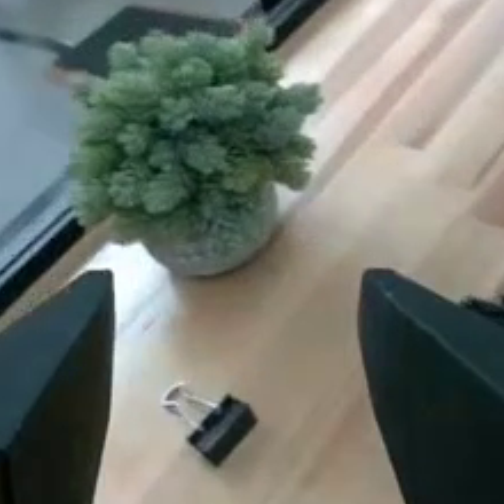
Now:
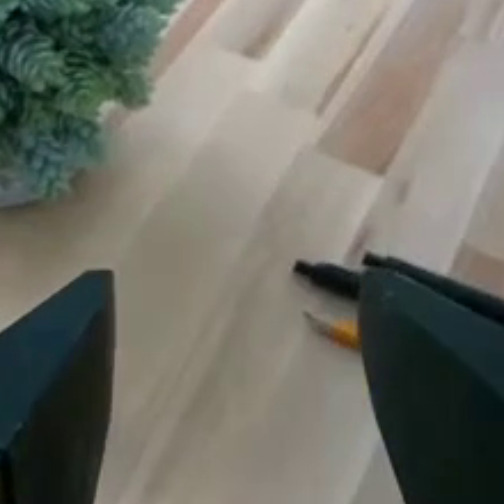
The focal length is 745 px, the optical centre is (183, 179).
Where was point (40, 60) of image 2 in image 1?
[206, 151]
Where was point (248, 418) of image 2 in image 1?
hidden
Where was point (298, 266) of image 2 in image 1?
hidden
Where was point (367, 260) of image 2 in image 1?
out of view
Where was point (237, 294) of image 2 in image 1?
hidden
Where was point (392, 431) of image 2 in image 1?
on the gripper
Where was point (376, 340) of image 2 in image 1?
on the gripper
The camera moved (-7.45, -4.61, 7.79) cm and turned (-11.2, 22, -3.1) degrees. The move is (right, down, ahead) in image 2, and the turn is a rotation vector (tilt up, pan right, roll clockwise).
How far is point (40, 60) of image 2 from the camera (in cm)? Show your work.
Match in image 1: (206, 151)
Lens distortion: small
With the camera's turn undone = (206, 151) rotated by (11.2, -22, 3.1) degrees = (-90, -13)
Parallax in x = -90 - 40 = -130 px
Pixels from centre = -90 - 183 = -273 px
Depth = (focal length * move right - pixels from centre * move ahead) / parallax = (745 * (-7.45) - (-273) * 7.79) / (-130) = (-5550.25 - (-2126.67)) / (-130) = -3423.58 / (-130) = 26.3 cm
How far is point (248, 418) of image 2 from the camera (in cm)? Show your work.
Match in image 1: hidden, so can't triangulate
Depth by eye ≈ 29.4 cm
